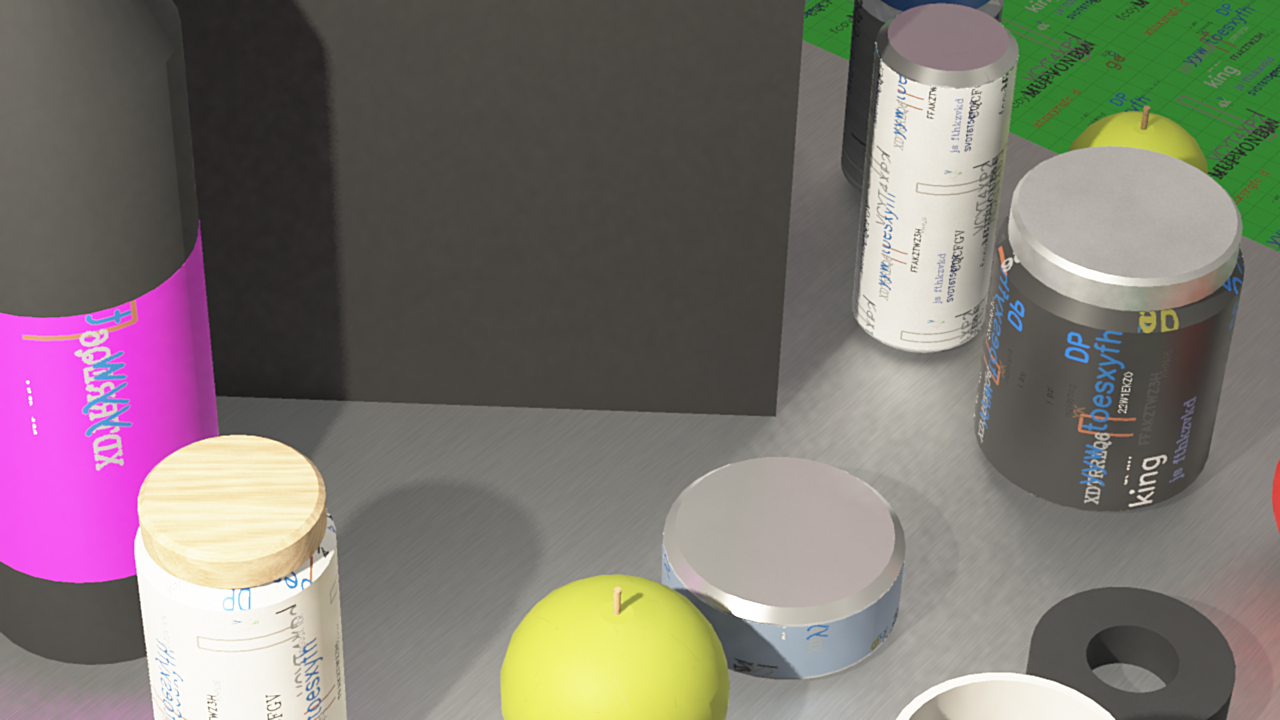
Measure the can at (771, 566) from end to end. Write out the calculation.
Real size ≈ 8.3 cm
Opposite edges: (662, 554), (901, 581)
Size in the image = sqrt((901 - 662)^2 + (581 - 554)^2) = 241 px
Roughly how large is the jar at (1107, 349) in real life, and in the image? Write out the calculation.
Real size ≈ 13.4 cm
Opposite edges: (1086, 510), (1134, 148)
Size in the image = sqrt((1134 - 1086)^2 + (510 - 148)^2) = 365 px
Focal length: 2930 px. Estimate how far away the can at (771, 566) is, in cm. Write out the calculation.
Distance from the camera = focal length * real size / size in the image = 2930 * 8.3 / 241 = 100.9 cm
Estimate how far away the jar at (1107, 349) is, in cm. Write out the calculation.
Distance from the camera = focal length * real size / size in the image = 2930 * 13.4 / 365 = 107.6 cm
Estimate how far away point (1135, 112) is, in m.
1.196
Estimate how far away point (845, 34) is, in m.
2.569
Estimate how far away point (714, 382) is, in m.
1.116
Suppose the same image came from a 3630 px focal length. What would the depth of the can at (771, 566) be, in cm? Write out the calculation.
Distance from the camera = focal length * real size / size in the image = 3630 * 8.3 / 241 = 125.0 cm
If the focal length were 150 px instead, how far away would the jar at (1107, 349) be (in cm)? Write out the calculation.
Distance from the camera = focal length * real size / size in the image = 150 * 13.4 / 365 = 5.5 cm
